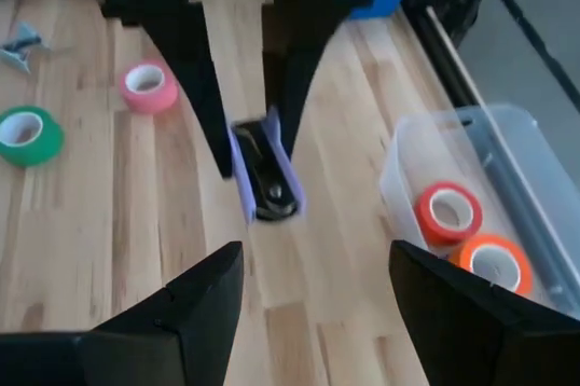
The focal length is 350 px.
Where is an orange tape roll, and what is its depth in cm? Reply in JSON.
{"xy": [489, 254], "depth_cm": 30.4}
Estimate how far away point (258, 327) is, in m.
0.31
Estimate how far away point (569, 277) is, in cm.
31.7
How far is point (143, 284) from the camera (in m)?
0.33
